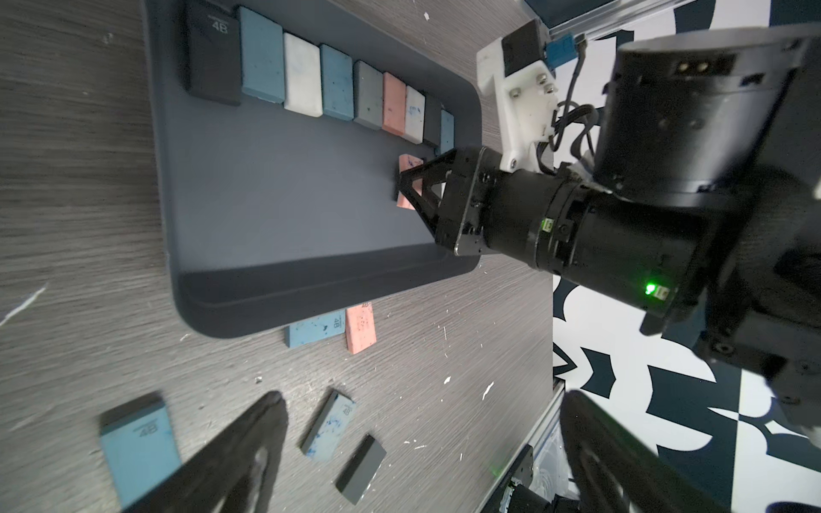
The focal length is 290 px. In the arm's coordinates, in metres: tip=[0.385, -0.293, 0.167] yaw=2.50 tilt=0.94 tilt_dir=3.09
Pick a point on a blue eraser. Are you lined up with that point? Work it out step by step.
Blue eraser: pixel (263, 61)
Going straight down, the gripper lands at: (255, 327)
Gap right in the image ≈ -0.001 m
Gap up in the image ≈ 0.160 m
Image right, in the arm's axes = (cos(yaw), sin(yaw)) = (cos(2.50), sin(2.50)) = (-0.801, 0.598)
Image up, in the arm's axes = (-sin(yaw), cos(yaw)) = (-0.598, -0.801)
Move = gap right × image right + gap up × image up = -0.001 × (-0.801, 0.598) + 0.160 × (-0.598, -0.801) = (-0.095, -0.129) m
Goal = tip + move = (0.385, -0.293) + (-0.095, -0.129) = (0.290, -0.422) m
Distance to move = √((-0.095)² + (-0.129)²) = 0.160 m
Lined up (within 0.02 m)? 0.160 ≥ 0.02, so no
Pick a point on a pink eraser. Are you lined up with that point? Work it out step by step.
Pink eraser: pixel (394, 91)
Going straight down, the gripper lands at: (255, 327)
Gap right in the image ≈ 0.109 m
Gap up in the image ≈ 0.183 m
Image right, in the arm's axes = (cos(yaw), sin(yaw)) = (cos(2.50), sin(2.50)) = (-0.801, 0.598)
Image up, in the arm's axes = (-sin(yaw), cos(yaw)) = (-0.598, -0.801)
Move = gap right × image right + gap up × image up = 0.109 × (-0.801, 0.598) + 0.183 × (-0.598, -0.801) = (-0.197, -0.081) m
Goal = tip + move = (0.385, -0.293) + (-0.197, -0.081) = (0.188, -0.374) m
Distance to move = √((-0.197)² + (-0.081)²) = 0.213 m
Lined up (within 0.02 m)? 0.213 ≥ 0.02, so no
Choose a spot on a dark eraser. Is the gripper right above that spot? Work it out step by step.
Dark eraser: pixel (215, 57)
Going straight down, the gripper lands at: (255, 327)
Gap right in the image ≈ -0.027 m
Gap up in the image ≈ 0.151 m
Image right, in the arm's axes = (cos(yaw), sin(yaw)) = (cos(2.50), sin(2.50)) = (-0.801, 0.598)
Image up, in the arm's axes = (-sin(yaw), cos(yaw)) = (-0.598, -0.801)
Move = gap right × image right + gap up × image up = -0.027 × (-0.801, 0.598) + 0.151 × (-0.598, -0.801) = (-0.069, -0.137) m
Goal = tip + move = (0.385, -0.293) + (-0.069, -0.137) = (0.316, -0.430) m
Distance to move = √((-0.069)² + (-0.137)²) = 0.153 m
Lined up (within 0.02 m)? 0.153 ≥ 0.02, so no
